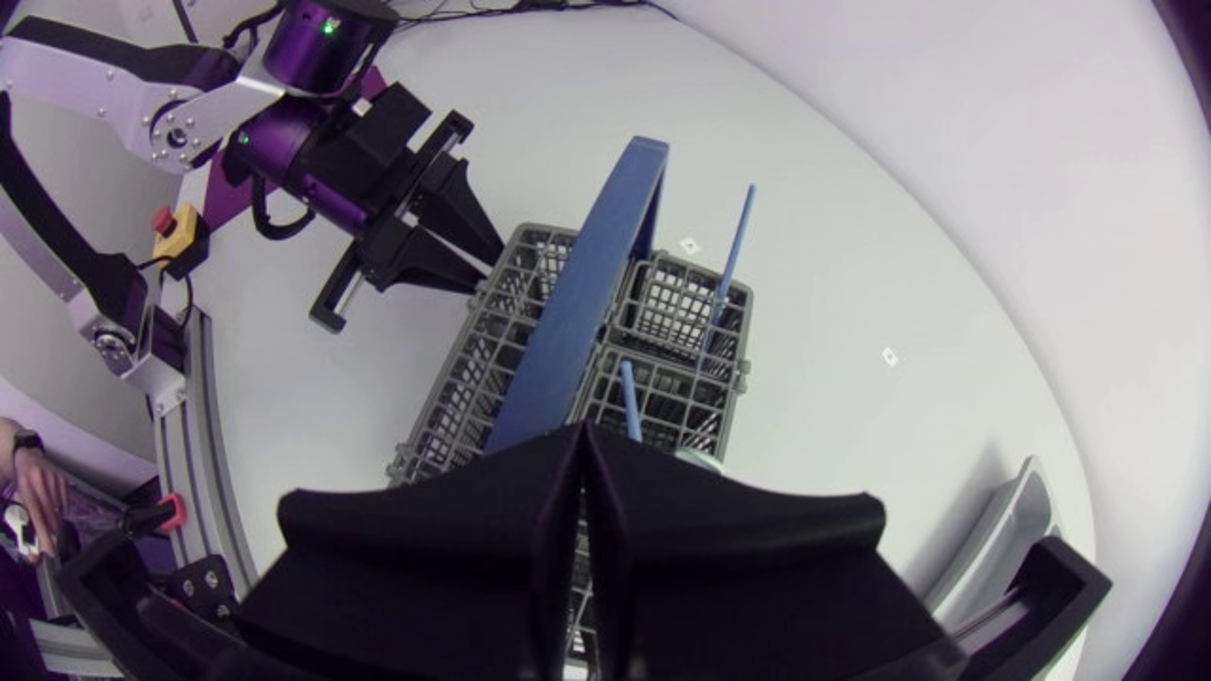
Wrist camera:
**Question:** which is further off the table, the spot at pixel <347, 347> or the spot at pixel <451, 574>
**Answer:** spot at pixel <451, 574>

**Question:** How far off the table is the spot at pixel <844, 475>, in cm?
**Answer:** 0.0

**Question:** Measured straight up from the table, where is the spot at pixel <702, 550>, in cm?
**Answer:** 27.7

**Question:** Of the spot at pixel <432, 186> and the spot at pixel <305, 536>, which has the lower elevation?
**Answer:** spot at pixel <432, 186>

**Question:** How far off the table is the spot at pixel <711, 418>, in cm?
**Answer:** 12.6

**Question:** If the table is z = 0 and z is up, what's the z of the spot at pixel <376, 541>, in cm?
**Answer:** 27.7

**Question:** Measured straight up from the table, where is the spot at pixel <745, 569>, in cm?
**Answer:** 27.4

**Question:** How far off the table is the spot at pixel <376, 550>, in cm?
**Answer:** 27.6

